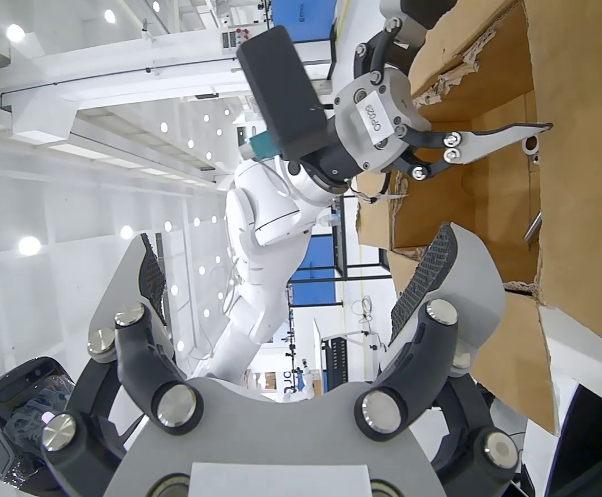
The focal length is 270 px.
| depth diff the spot at pixel column 216, row 50 - the spot at pixel column 305, row 115 | 3.442 m |
| depth diff the spot at pixel column 189, row 39 - the spot at pixel column 550, row 128 | 3.272 m |
| depth at the spot at pixel column 551, row 35 | 0.161 m |
| the spot at pixel column 528, row 0 depth value | 0.168 m |
| the spot at pixel column 374, row 76 range from camera | 0.198 m |
